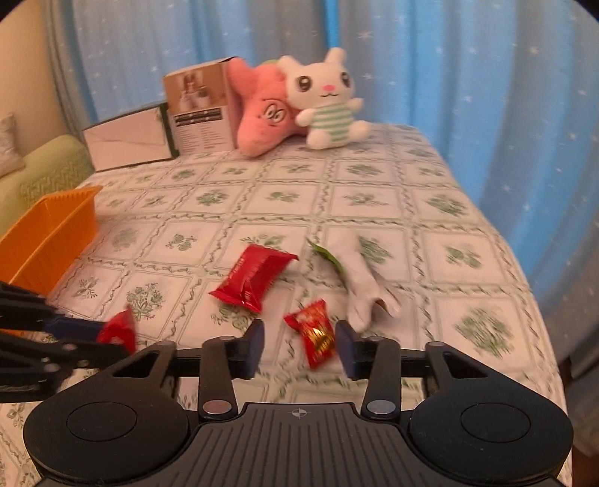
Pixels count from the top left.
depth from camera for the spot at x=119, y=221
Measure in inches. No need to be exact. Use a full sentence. From where the picture was taken, the spot at x=119, y=221 is about 14 inches away.
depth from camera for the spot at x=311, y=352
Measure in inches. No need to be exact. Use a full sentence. From where the picture was taken, the spot at x=311, y=352 is about 7 inches away.
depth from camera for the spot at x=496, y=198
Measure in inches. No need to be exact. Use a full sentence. From where the picture was taken, the spot at x=496, y=198 is about 24 inches away.
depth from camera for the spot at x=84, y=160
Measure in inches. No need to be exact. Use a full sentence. From where the picture was taken, the spot at x=84, y=160 is about 40 inches away.
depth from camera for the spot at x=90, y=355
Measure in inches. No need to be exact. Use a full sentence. From where the picture was taken, the spot at x=90, y=355 is about 5 inches away.
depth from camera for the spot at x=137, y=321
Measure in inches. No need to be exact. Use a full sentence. From where the picture was taken, the spot at x=137, y=321 is about 9 inches away.
